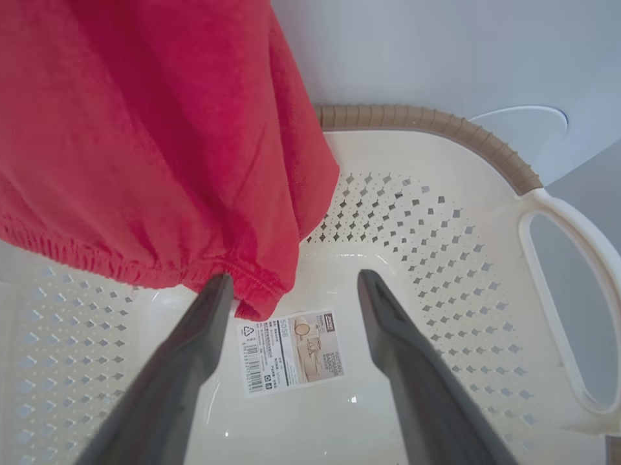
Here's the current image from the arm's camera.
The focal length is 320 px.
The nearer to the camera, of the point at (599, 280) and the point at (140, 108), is the point at (140, 108).
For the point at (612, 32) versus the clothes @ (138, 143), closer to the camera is the clothes @ (138, 143).
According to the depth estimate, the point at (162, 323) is 246 mm from the camera.
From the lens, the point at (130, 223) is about 110 mm away.
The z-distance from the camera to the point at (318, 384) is 241 mm.
